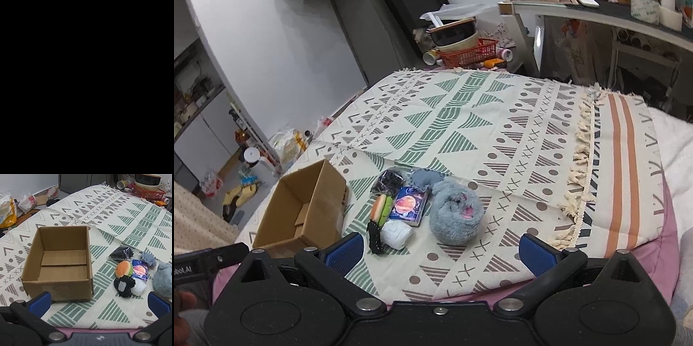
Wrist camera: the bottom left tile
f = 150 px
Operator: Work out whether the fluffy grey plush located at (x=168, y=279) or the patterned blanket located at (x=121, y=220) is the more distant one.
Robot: The patterned blanket
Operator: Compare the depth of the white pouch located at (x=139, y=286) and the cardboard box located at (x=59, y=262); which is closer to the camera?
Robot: The white pouch
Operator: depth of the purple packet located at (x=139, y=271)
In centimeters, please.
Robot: 41.6 centimeters
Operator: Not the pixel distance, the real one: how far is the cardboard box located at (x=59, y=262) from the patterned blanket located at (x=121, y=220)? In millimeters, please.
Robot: 330 millimeters
